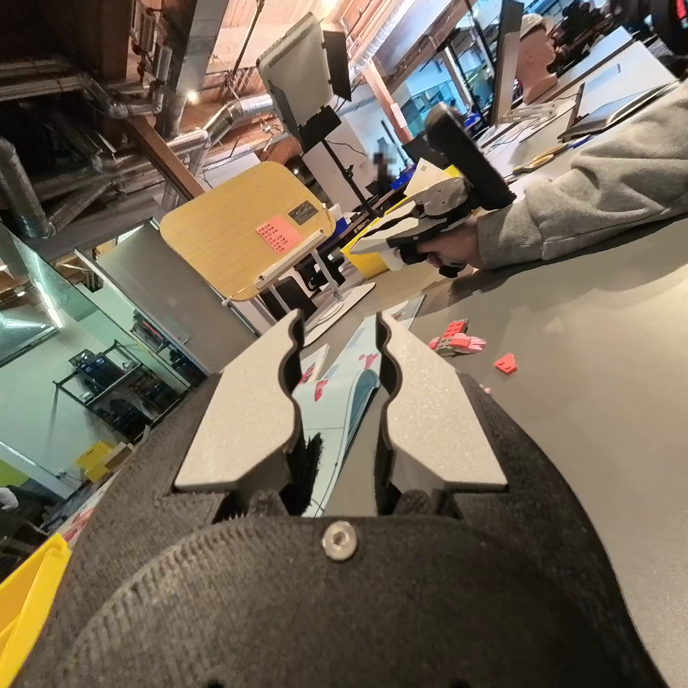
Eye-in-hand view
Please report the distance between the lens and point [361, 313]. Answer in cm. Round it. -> The camera is 57 centimetres from point [361, 313].
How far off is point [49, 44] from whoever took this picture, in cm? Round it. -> Estimated at 237 centimetres.
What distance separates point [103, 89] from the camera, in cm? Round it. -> That's 231 centimetres.
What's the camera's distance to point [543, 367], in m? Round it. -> Around 0.20 metres.
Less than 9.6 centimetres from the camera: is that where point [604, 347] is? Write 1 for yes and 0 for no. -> 0
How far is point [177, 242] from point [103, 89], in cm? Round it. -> I get 299 centimetres.
